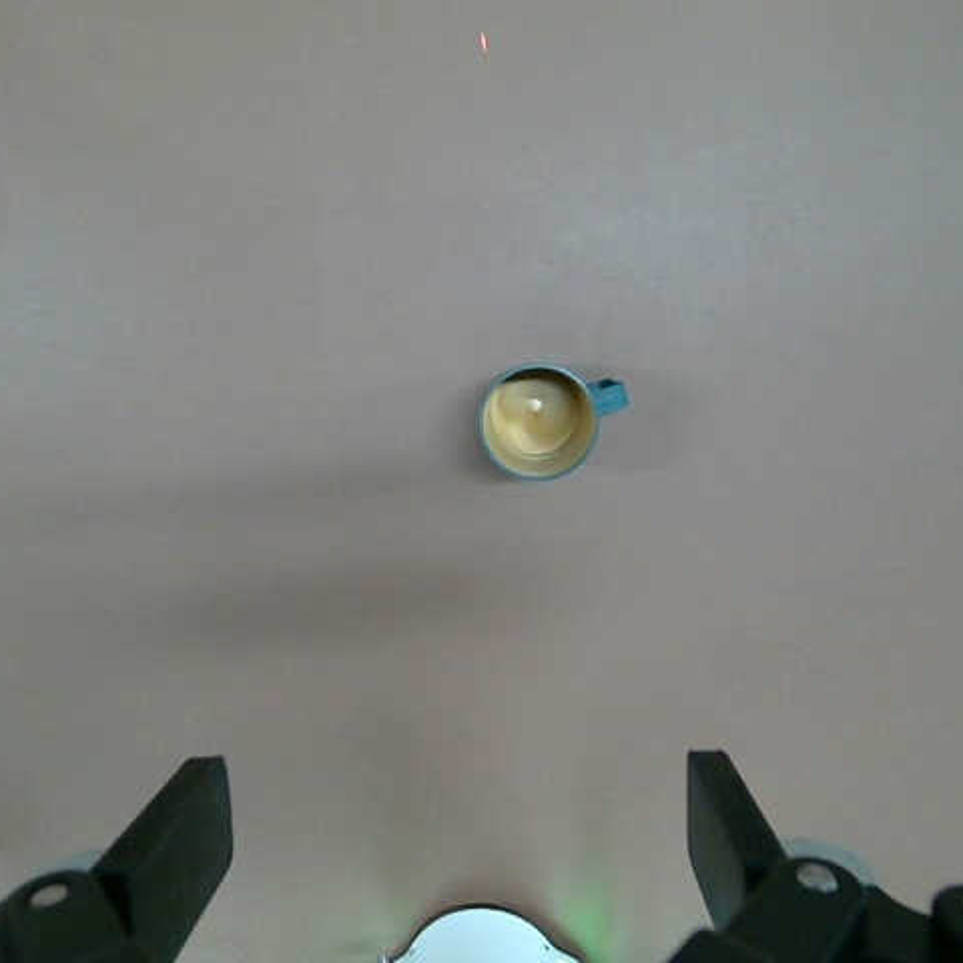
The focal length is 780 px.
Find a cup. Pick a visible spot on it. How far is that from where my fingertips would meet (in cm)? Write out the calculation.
Where the fingertips would meet: pixel (459, 767), depth ≈ 16.4 cm
Cup: pixel (538, 416), depth ≈ 61.3 cm
Forward = object depth - fingertip depth = 61.3 - 16.4 = 44.9 cm
Right of the fingertips ≈ 3.3 cm
Down from the fingertips ≈ -11.4 cm
Straight-line distance = √(forward² + right² + down²) = √(44.9² + 3.3² + (-11.4)²) = 46.4 cm
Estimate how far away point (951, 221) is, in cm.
59.5
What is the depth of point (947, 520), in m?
0.637
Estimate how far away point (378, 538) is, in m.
0.652
